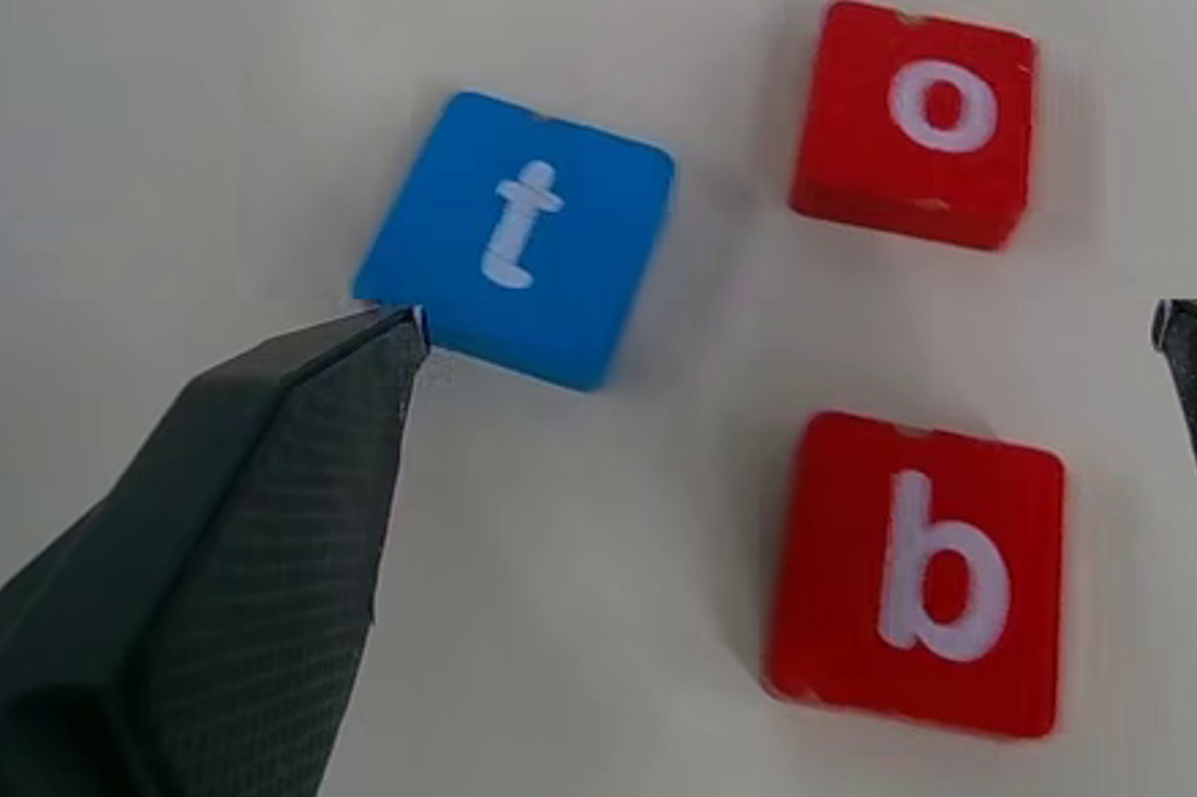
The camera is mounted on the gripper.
Using the usual image convention with the origin at the top-left corner, which has a smaller row index: the red block located at (918, 588) or the blue block located at (520, 229)? the blue block
After a 180-degree roll of the camera about its lens axis, is the blue block located at (520, 229) pictured to the right or left of the red block located at (918, 588)? right
From the camera's view, which side of the blue block located at (520, 229) should you push, left or right, to slide it away from the red block located at (918, 588)? right
With y measured downward from the top of the image, whose center has the higher y number, the red block located at (918, 588) or the blue block located at (520, 229)? the red block
